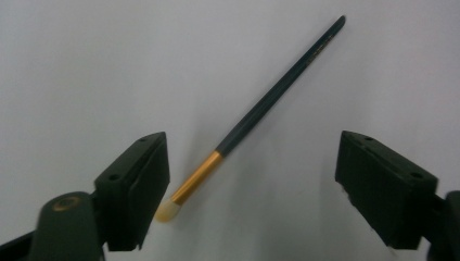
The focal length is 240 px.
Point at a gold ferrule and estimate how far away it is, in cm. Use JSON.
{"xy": [195, 179], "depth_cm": 13.0}
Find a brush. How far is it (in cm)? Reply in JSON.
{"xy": [169, 207], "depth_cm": 13.1}
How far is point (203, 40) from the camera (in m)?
0.142
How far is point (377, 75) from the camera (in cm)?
14.0
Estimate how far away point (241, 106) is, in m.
0.139
